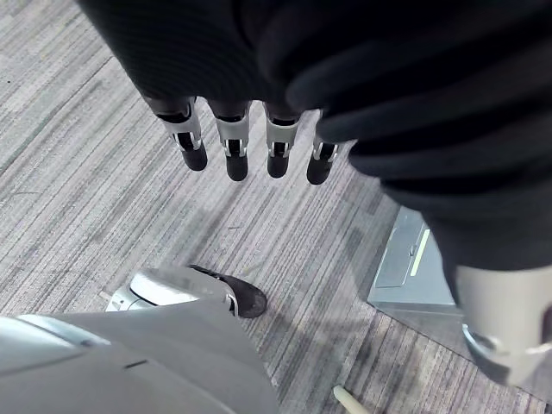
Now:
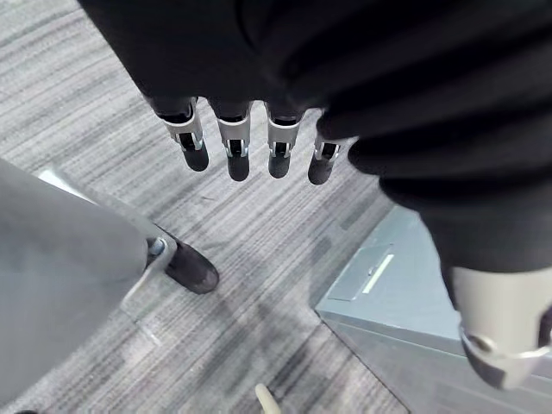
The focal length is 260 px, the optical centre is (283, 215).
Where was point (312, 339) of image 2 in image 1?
[373, 330]
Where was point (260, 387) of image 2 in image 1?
[337, 390]
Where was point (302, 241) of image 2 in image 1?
[333, 240]
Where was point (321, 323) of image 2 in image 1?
[377, 312]
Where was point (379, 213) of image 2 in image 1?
hidden
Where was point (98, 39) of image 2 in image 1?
[97, 118]
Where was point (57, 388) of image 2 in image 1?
out of view
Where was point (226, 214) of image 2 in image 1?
[255, 236]
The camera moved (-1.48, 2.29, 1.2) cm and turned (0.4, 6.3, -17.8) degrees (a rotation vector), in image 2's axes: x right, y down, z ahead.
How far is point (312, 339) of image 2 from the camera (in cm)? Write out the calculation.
Match in image 1: (373, 330)
Lens distortion: small
Without the rotation = (373, 330) rotated by (-0.4, -6.3, 17.8) degrees = (304, 347)
Disparity in x = 304 - 312 = -8 px, too small to triangulate
Estimated depth ≈ 53.5 cm
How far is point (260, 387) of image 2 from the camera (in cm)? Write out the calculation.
Match in image 1: (337, 390)
Lens distortion: small
Without the rotation = (337, 390) rotated by (-0.4, -6.3, 17.8) degrees = (252, 395)
Disparity in x = 252 - 260 = -8 px, too small to triangulate
Estimated depth ≈ 48.9 cm
